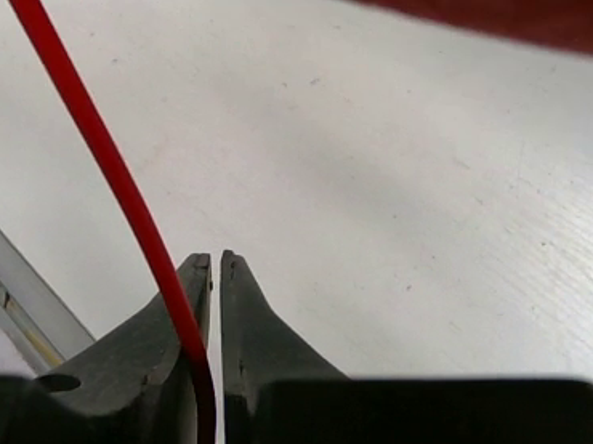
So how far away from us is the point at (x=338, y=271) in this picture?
The camera is 340 mm from the point at (x=338, y=271).
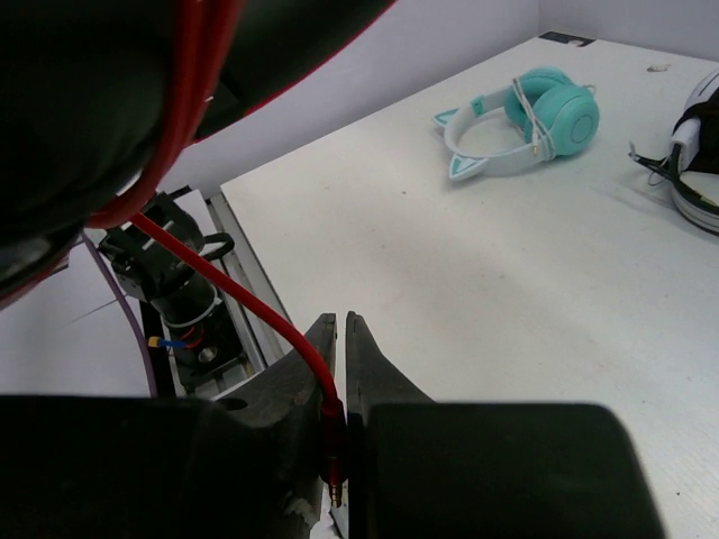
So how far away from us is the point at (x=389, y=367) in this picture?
The camera is 97 mm from the point at (x=389, y=367).
